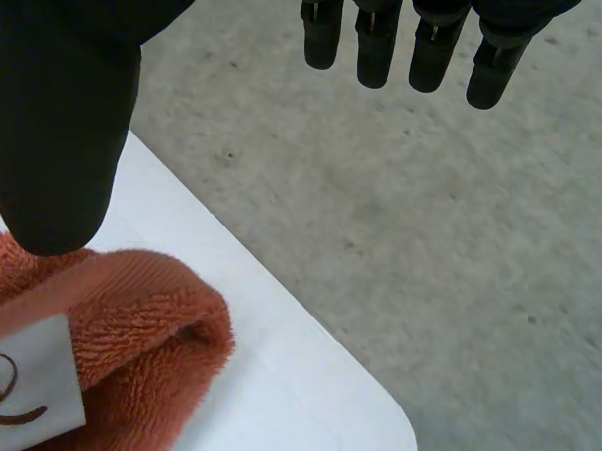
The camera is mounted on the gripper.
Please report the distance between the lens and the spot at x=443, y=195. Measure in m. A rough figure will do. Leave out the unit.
0.54
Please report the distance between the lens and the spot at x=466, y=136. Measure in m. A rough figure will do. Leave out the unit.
0.52
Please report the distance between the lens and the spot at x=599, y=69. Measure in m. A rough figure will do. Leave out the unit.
0.48
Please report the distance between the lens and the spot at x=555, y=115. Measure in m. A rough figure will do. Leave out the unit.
0.50
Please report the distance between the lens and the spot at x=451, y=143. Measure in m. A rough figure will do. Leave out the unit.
0.53
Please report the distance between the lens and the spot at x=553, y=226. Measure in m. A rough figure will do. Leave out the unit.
0.52
